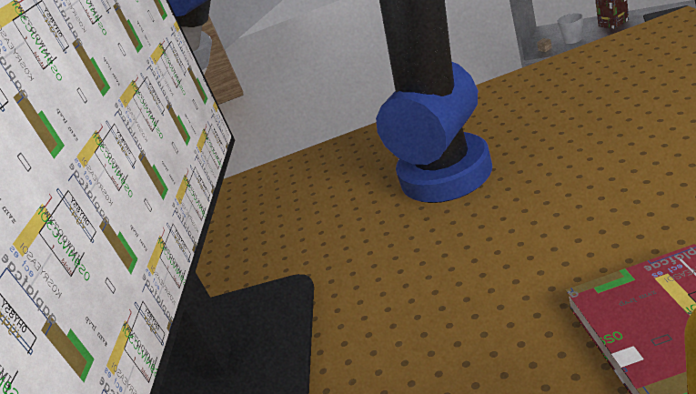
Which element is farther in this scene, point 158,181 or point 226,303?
point 226,303

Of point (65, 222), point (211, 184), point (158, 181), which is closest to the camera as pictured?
point (65, 222)

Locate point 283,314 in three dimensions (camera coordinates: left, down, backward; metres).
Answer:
(0.072, 0.131, -0.702)

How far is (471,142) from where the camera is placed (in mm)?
828

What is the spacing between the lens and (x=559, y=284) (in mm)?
619

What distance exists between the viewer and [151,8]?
2.328 ft

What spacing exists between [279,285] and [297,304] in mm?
49

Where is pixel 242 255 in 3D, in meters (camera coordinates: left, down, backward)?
(0.142, 0.078, -0.848)

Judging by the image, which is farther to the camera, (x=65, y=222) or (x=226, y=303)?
(x=226, y=303)

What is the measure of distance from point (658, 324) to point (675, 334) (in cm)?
1.6

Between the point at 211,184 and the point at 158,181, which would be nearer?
the point at 158,181

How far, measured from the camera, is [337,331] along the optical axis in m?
0.665

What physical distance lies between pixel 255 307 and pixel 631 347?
40.3 cm

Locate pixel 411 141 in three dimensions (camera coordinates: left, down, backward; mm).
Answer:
(-78, -68, -769)

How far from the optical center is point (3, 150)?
1.316 ft

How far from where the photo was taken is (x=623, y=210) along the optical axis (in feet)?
2.221

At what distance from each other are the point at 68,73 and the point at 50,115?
0.183 ft

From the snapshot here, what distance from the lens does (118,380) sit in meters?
0.451

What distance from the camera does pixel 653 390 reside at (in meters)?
0.471

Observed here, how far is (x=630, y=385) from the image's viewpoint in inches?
19.38

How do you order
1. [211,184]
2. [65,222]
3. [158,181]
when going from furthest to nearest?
1. [211,184]
2. [158,181]
3. [65,222]

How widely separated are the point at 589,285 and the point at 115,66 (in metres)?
0.480

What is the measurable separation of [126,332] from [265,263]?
343mm
